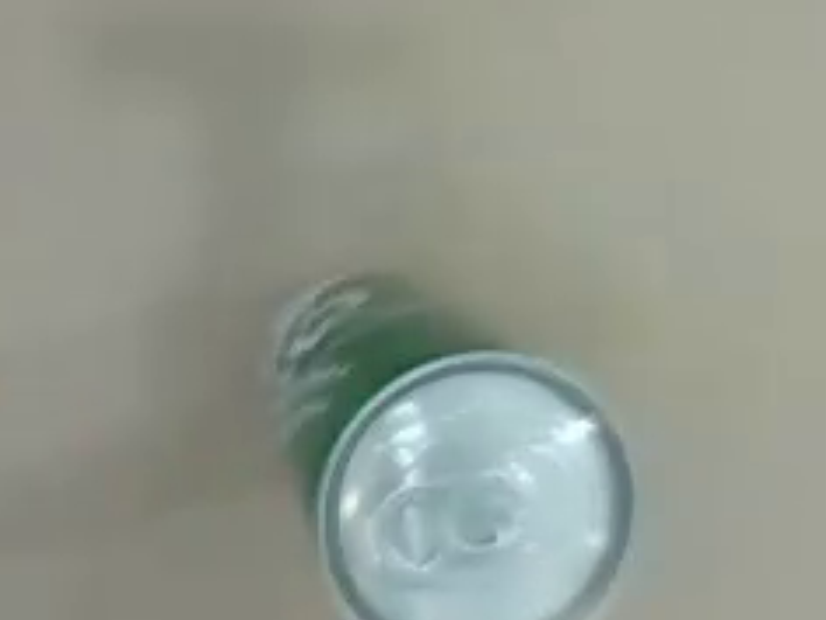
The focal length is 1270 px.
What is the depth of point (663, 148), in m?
0.317
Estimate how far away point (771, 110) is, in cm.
31.7
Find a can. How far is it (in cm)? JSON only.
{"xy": [463, 474], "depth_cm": 19.3}
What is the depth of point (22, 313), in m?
0.315
